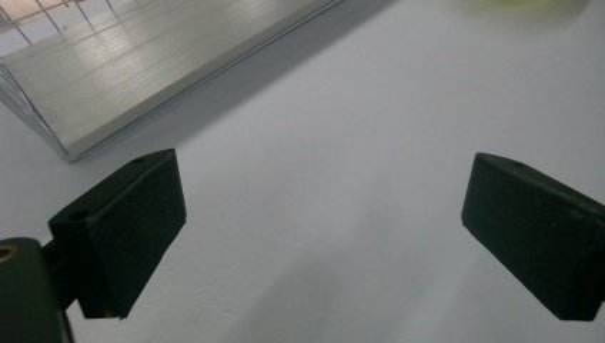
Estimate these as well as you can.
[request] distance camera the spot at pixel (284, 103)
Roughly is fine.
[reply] The depth is 22 centimeters.
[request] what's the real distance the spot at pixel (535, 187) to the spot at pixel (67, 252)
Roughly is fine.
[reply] Around 10 centimeters, point to point.
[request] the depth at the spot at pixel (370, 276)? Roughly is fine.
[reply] 15 centimeters from the camera.
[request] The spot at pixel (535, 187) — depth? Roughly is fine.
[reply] Looks like 7 centimeters.
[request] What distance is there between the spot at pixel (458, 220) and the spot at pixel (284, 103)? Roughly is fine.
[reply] That's roughly 13 centimeters.
